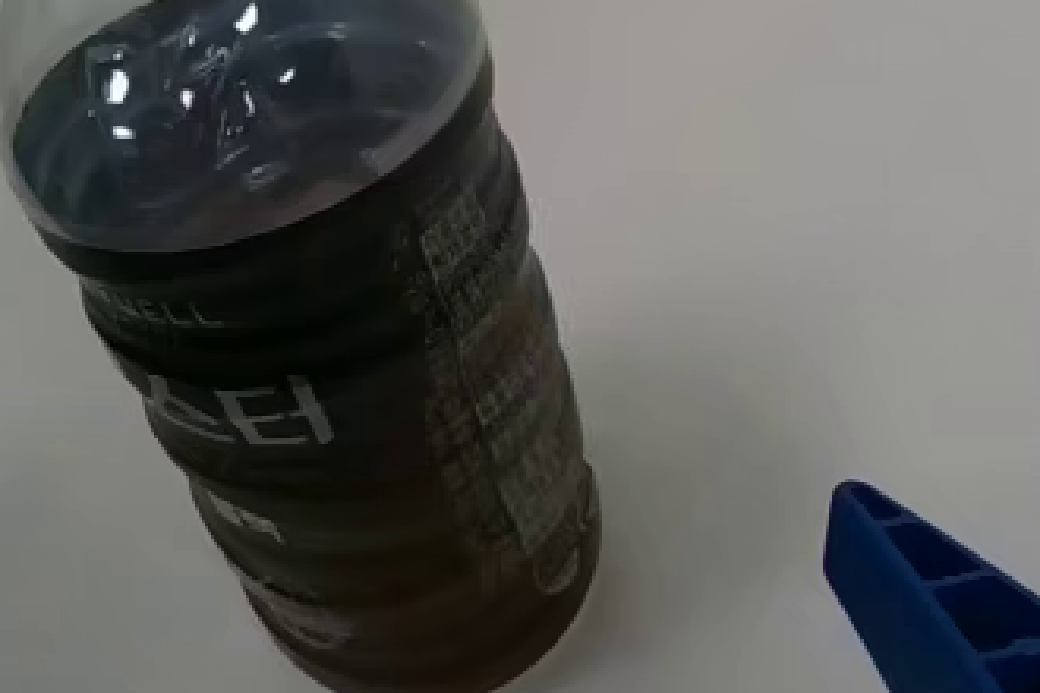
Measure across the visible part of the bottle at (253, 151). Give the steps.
Actual size ≈ 6.3 cm
Edge pixels: (25, 208), (490, 93)
Size in pixels = √((490 − 25)² + (208 − 93)²) = 479 px
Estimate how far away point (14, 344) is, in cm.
33.0
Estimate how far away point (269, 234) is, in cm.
14.9
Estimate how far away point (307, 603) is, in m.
0.199
